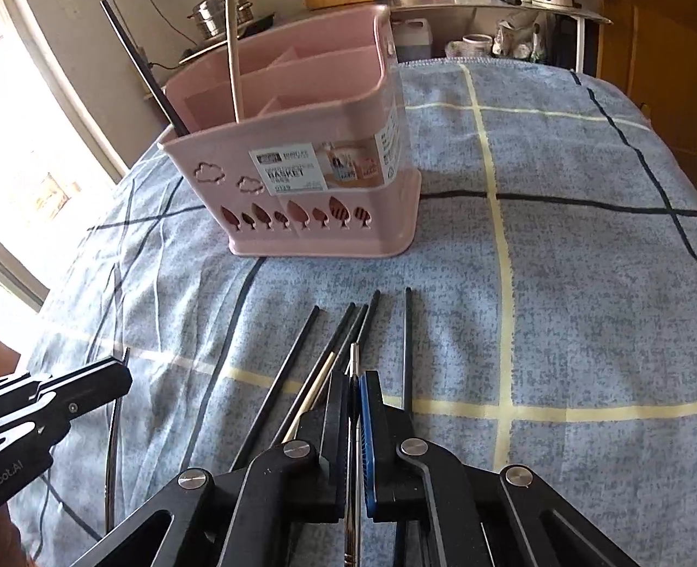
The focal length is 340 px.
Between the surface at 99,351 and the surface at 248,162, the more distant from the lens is the surface at 99,351.
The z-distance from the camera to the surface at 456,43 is 108 cm.
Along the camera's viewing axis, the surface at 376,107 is 14 cm out.
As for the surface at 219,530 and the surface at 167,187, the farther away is the surface at 167,187.
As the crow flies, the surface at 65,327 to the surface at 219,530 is 37 cm.
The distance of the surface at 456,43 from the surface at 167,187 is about 132 cm.
